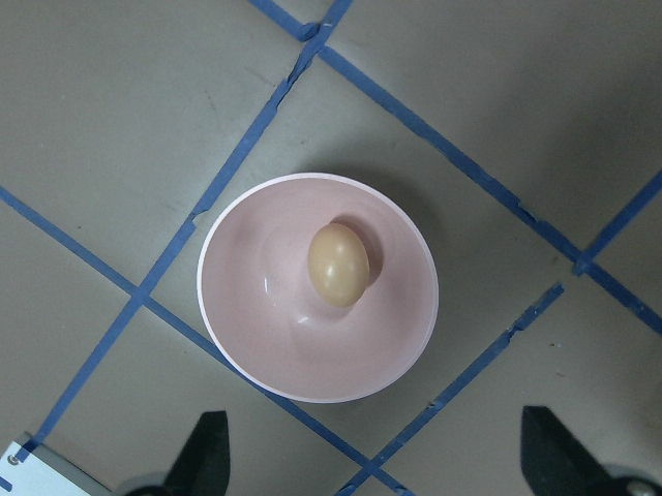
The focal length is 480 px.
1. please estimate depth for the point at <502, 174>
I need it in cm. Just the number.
32.8
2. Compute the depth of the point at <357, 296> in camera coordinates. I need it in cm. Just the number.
32.3
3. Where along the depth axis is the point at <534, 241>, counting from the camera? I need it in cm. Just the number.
33.8
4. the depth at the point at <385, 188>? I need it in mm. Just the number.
341
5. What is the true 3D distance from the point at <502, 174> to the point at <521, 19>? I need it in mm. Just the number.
97
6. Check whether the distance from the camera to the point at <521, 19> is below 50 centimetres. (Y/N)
Y
